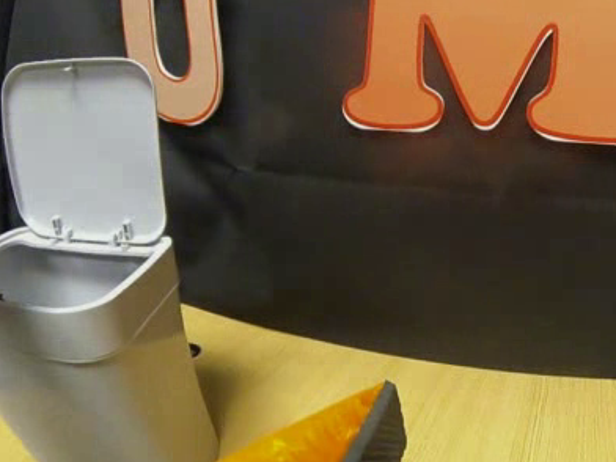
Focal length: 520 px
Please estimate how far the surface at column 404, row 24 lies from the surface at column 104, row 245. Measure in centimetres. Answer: Roughly 43.1cm.
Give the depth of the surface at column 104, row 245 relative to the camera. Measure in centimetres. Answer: Roughly 52.7cm.
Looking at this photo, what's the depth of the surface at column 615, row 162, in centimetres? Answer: Roughly 44.9cm.
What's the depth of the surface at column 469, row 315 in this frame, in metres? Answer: Roughly 0.634m.
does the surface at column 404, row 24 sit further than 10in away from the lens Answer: Yes.
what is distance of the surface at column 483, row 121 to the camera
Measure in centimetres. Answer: Roughly 50.4cm.
